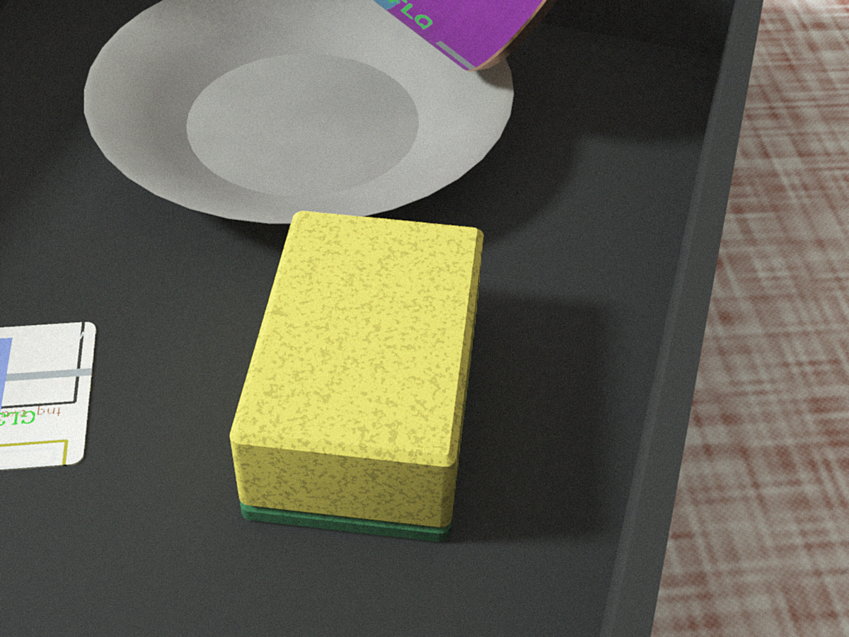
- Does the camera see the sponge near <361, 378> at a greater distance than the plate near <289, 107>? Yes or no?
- No.
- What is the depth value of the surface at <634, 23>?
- 47.5 centimetres.
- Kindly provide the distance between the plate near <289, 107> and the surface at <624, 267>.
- 13.9 centimetres.
